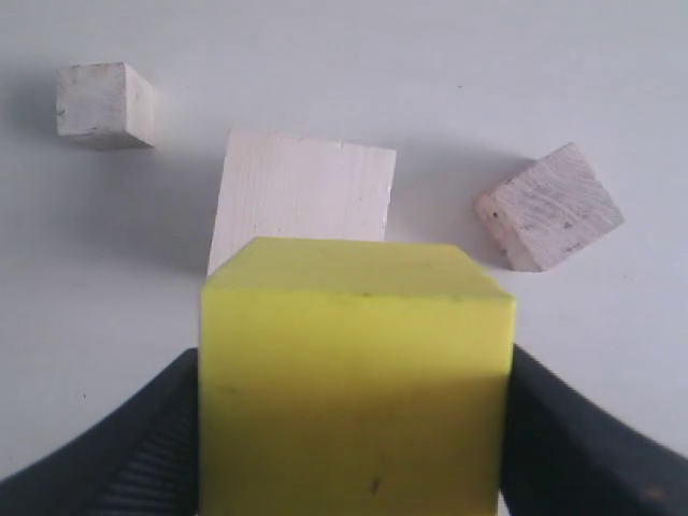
Tapping the medium pale wood cube seen at [548, 212] on its right edge sends it which way, toward the centre or away from the centre of the image? Return JSON.
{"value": "toward the centre"}

Would moving the medium pale wood cube seen at [548, 212] leftward in the camera view bring it horizontally closer to the large pale wood cube seen at [287, 185]? Return JSON.
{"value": "yes"}

